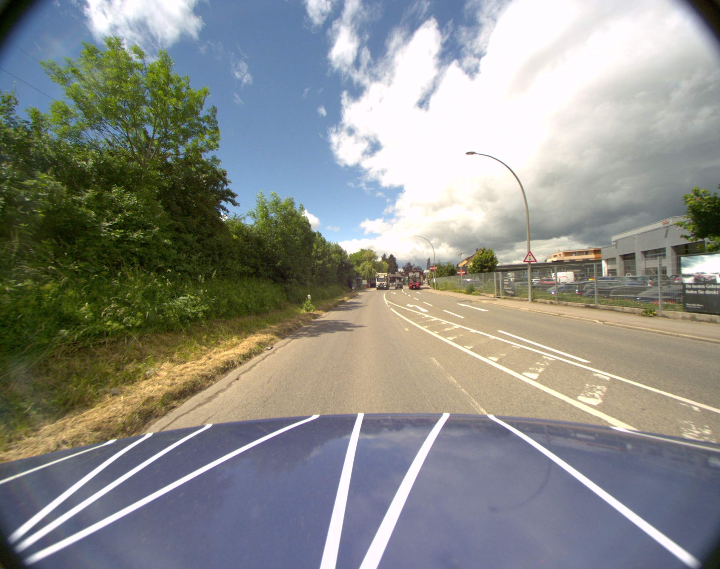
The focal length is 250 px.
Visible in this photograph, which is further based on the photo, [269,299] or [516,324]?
[269,299]

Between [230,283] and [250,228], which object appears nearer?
[230,283]

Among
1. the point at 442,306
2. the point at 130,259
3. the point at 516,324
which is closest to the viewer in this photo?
the point at 130,259

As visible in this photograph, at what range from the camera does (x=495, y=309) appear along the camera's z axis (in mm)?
14537

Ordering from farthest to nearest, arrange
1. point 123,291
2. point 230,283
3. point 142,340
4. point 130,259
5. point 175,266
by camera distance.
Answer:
point 230,283
point 175,266
point 130,259
point 123,291
point 142,340

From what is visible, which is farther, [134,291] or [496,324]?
[496,324]

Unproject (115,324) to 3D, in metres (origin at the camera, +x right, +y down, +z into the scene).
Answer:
(-4.53, 0.68, 4.65)

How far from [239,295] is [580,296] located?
1559cm

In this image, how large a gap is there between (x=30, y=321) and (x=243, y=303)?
544 cm

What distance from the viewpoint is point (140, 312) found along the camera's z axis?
5268 millimetres

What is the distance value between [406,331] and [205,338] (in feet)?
19.6

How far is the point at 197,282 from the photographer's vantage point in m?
8.25

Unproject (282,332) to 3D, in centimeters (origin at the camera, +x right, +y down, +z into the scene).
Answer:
(-256, 147, 816)

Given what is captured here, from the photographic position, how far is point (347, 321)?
1129 centimetres

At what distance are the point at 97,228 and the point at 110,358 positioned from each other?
3304mm

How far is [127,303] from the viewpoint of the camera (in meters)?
5.06

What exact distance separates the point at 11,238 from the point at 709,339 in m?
15.1

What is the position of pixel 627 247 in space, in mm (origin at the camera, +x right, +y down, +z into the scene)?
(35191, -5270, 33379)

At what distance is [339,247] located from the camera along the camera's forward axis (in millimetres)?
46871

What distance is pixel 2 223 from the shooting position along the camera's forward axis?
4597mm

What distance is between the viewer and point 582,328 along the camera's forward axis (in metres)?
8.52

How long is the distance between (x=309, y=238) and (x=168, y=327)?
1461 centimetres

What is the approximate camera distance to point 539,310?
12856 millimetres
